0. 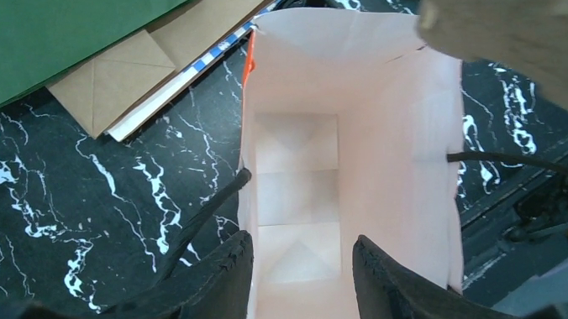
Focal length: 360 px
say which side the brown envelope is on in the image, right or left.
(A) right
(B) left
B

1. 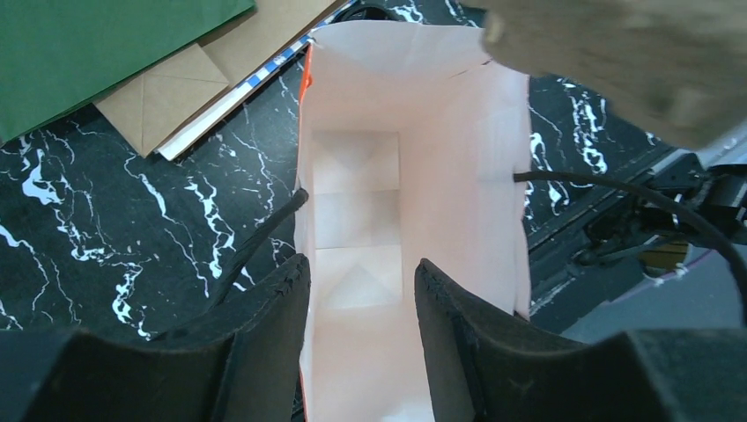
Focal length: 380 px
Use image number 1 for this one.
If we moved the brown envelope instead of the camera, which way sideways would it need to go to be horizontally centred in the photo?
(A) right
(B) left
A

